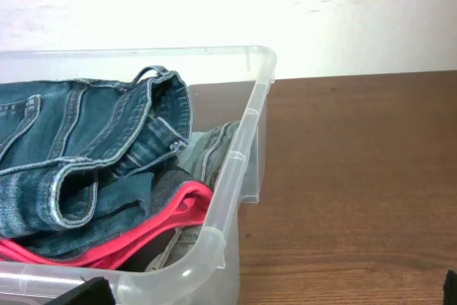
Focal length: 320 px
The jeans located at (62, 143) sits 9.7in from the gripper's fingertips.
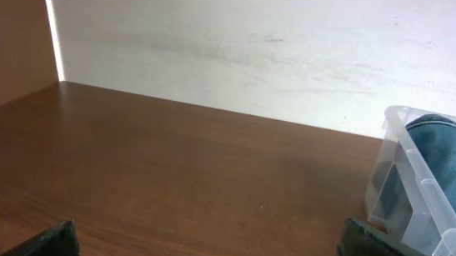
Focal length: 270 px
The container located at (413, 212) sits 9.2in from the gripper's fingertips.
